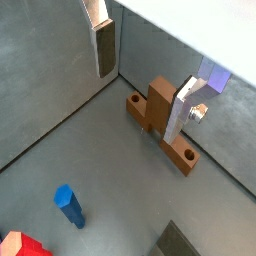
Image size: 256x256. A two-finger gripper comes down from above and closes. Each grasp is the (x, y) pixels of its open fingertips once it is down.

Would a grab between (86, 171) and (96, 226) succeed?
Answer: No

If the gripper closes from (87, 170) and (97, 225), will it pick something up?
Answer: No

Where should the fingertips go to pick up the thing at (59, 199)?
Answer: [[55, 221], [82, 191]]

